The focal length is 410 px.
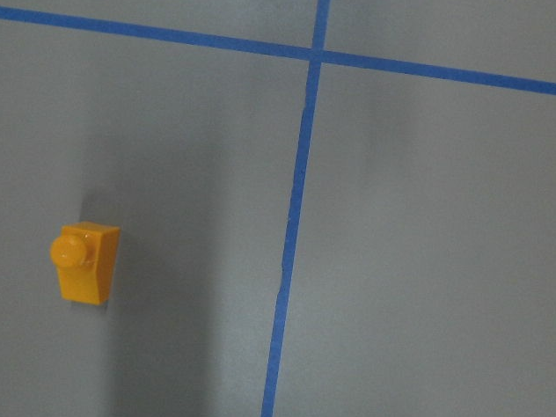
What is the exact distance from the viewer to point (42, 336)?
35.1 cm

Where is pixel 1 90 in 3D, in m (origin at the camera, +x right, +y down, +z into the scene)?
(-0.231, -0.099, 0.338)

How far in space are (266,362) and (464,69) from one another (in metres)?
0.301

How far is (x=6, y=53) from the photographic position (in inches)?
13.22

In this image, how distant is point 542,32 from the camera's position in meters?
0.340

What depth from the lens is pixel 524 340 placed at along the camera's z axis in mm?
356

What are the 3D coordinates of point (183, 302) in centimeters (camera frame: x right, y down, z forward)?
(-8.1, 8.1, 35.0)

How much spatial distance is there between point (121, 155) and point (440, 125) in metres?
0.270

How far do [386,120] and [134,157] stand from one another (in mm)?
215

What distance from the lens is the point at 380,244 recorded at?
34.9cm

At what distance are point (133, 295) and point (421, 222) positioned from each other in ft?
0.837

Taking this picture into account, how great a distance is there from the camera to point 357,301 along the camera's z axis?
352 millimetres

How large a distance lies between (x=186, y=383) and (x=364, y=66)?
12.22 inches

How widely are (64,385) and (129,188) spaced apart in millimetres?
181

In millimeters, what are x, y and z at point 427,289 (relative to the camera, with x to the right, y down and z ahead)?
(129, 70, 352)

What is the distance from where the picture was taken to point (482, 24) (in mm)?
339

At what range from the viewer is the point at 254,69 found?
1.112ft

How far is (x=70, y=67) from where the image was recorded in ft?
1.106
